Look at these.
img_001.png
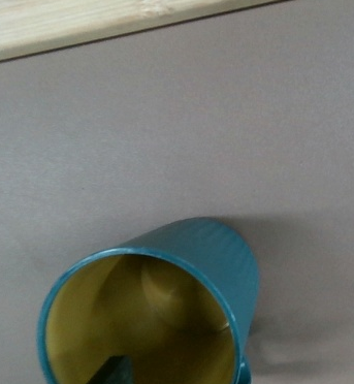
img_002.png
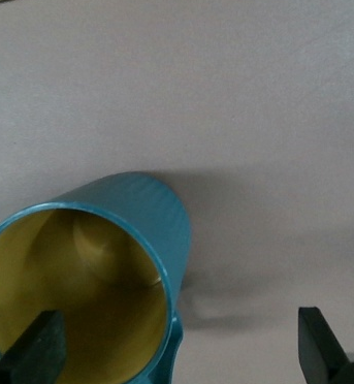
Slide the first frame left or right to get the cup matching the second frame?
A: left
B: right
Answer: A
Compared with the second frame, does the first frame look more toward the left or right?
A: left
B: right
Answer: A
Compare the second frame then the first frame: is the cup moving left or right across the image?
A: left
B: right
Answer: B
